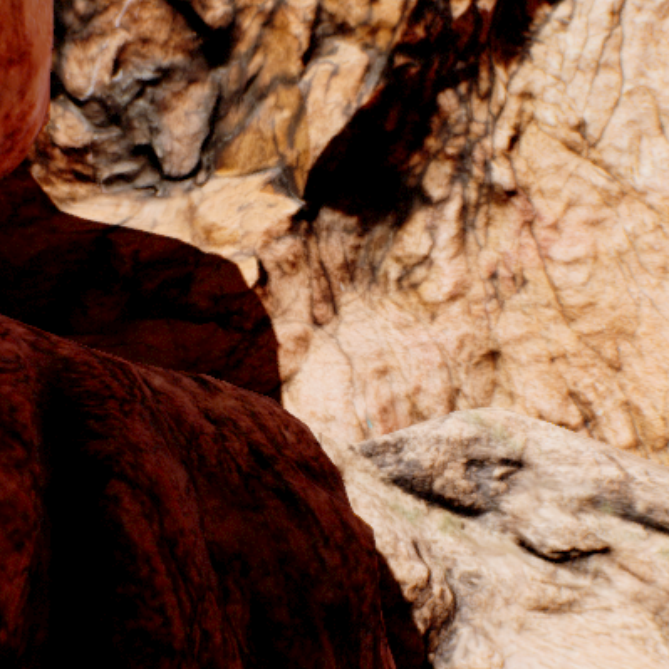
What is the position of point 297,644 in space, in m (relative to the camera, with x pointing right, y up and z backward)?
(-0.25, -2.13, -3.45)

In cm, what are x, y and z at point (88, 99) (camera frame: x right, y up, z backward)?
(-667, 622, -1439)

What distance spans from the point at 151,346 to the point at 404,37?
30.6 feet

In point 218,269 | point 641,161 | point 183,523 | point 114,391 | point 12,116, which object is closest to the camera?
point 183,523

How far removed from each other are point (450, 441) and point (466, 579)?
205 cm

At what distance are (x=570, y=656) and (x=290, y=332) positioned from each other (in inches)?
265

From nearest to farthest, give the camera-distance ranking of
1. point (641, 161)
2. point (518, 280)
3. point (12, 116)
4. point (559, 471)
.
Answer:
point (12, 116) < point (559, 471) < point (518, 280) < point (641, 161)

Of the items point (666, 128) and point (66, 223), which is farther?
point (666, 128)

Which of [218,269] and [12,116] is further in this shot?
[218,269]

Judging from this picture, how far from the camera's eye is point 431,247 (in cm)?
1448

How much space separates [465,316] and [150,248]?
7400 millimetres

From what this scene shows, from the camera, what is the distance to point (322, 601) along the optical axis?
370 centimetres

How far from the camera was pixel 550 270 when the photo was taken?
1450 centimetres

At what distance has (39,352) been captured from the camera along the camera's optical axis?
3827mm

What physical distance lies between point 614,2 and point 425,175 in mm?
7688

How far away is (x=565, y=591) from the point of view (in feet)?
25.6

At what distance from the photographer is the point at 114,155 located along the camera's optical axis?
47.5 ft

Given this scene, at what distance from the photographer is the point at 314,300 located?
1236cm

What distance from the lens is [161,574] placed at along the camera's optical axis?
2787mm

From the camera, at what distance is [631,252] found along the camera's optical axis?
50.7 feet

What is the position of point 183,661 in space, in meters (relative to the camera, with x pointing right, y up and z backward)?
(-0.81, -1.76, -2.62)

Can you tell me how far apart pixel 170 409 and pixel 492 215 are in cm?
1184

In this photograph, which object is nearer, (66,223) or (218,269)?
(218,269)
